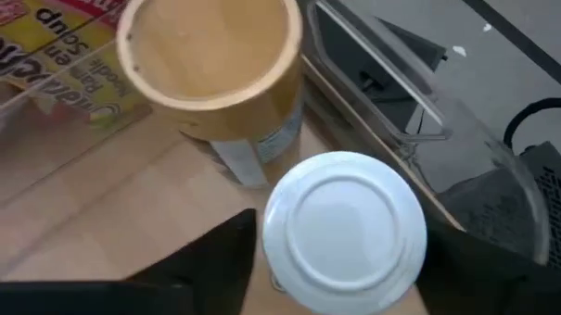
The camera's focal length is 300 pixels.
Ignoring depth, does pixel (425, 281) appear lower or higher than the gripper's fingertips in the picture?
In the picture, pixel (425, 281) appears lower than the gripper's fingertips.
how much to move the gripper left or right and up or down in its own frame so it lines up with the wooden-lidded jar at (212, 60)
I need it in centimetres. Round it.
It's 4 centimetres left and 5 centimetres up.
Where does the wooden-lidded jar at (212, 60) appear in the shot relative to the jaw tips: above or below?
The wooden-lidded jar at (212, 60) appears above the jaw tips in the shot.
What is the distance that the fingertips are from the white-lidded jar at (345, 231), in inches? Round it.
Around 1 inch to the white-lidded jar at (345, 231).
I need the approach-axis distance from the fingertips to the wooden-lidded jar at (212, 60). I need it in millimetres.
11 millimetres forward.
